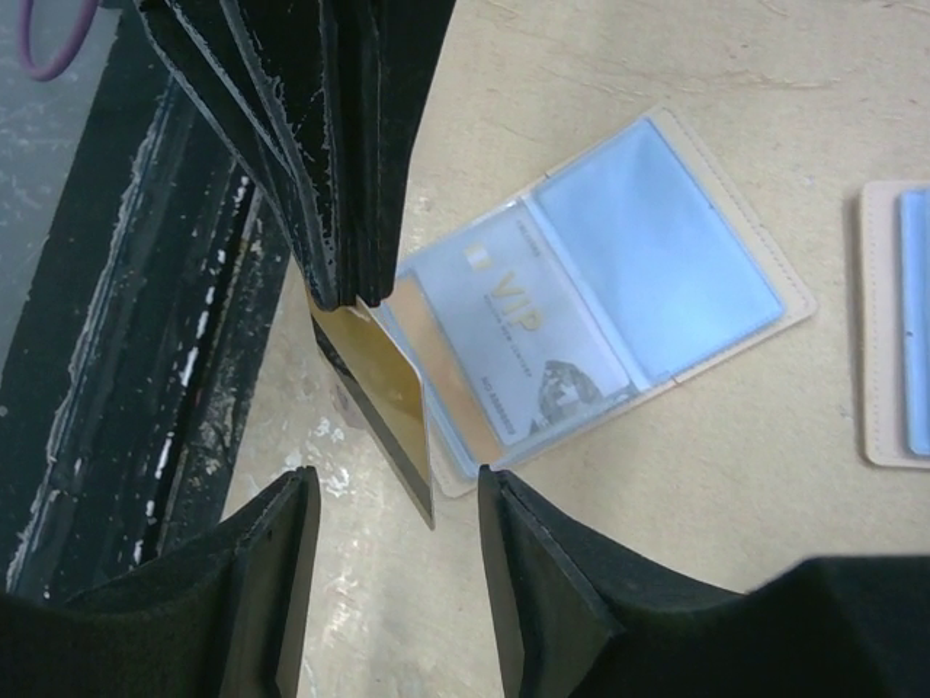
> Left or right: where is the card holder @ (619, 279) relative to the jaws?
right
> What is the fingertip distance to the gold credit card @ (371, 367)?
3.4 cm
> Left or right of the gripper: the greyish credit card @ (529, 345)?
right
